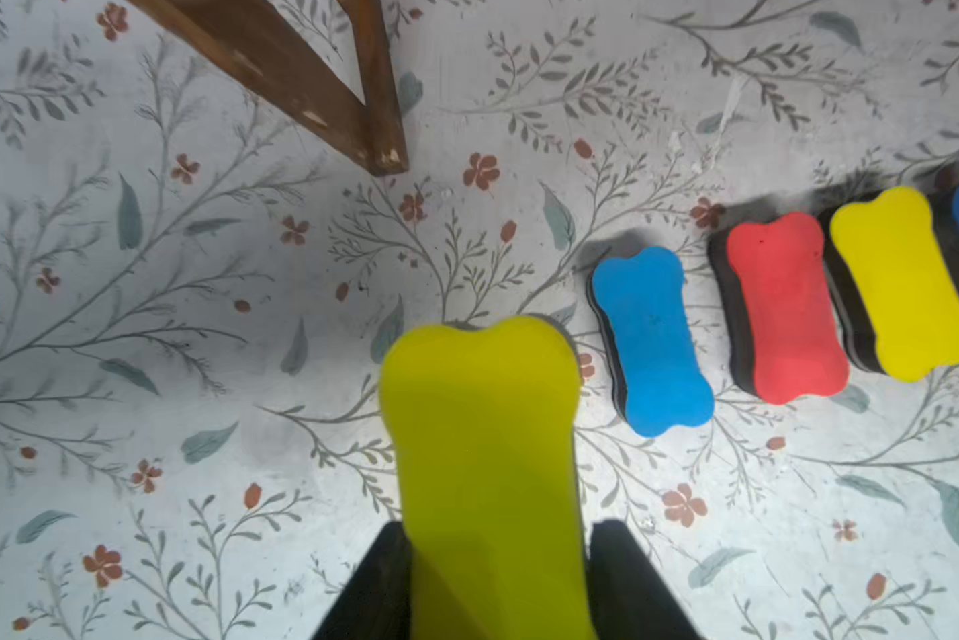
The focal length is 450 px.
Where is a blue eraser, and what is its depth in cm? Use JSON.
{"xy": [667, 395], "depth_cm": 18.2}
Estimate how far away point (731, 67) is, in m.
0.201
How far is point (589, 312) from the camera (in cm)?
20.3
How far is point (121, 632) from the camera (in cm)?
21.6
